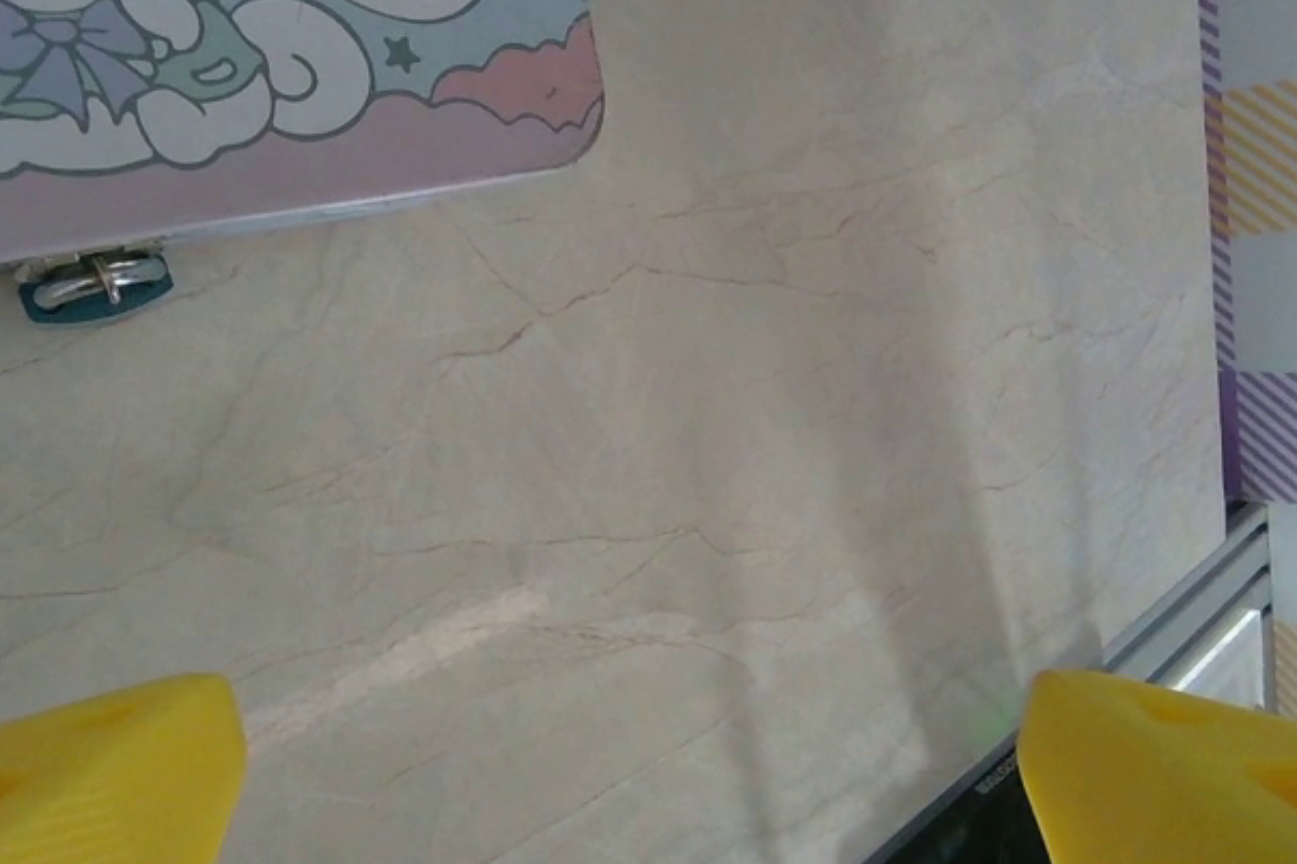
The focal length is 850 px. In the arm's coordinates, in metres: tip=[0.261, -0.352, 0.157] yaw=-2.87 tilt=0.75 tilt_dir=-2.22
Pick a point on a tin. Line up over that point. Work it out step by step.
Tin: pixel (270, 72)
Spot straight below the gripper: (288, 534)
Offset right in the image ≈ -0.021 m
Offset up in the image ≈ 0.084 m
Image right, in the arm's axes = (cos(yaw), sin(yaw)) = (cos(-2.87), sin(-2.87)) = (-0.963, -0.268)
Image up, in the arm's axes = (-sin(yaw), cos(yaw)) = (0.268, -0.963)
Move = offset right × image right + offset up × image up = -0.021 × (-0.963, -0.268) + 0.084 × (0.268, -0.963) = (0.043, -0.075) m
Goal = tip + move = (0.261, -0.352) + (0.043, -0.075) = (0.304, -0.427) m
Distance to move = √(0.043² + (-0.075)²) = 0.086 m
Lined up before moving (within 0.02 m)? 0.086 ≥ 0.02, so no
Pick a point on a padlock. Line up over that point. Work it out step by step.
Padlock: pixel (93, 281)
Spot straight below the gripper: (288, 534)
Offset right in the image ≈ -0.041 m
Offset up in the image ≈ 0.055 m
Image right, in the arm's axes = (cos(yaw), sin(yaw)) = (cos(-2.87), sin(-2.87)) = (-0.963, -0.268)
Image up, in the arm's axes = (-sin(yaw), cos(yaw)) = (0.268, -0.963)
Move = offset right × image right + offset up × image up = -0.041 × (-0.963, -0.268) + 0.055 × (0.268, -0.963) = (0.054, -0.042) m
Goal = tip + move = (0.261, -0.352) + (0.054, -0.042) = (0.315, -0.394) m
Distance to move = √(0.054² + (-0.042)²) = 0.068 m
Lined up before moving (within 0.02 m)? 0.068 ≥ 0.02, so no
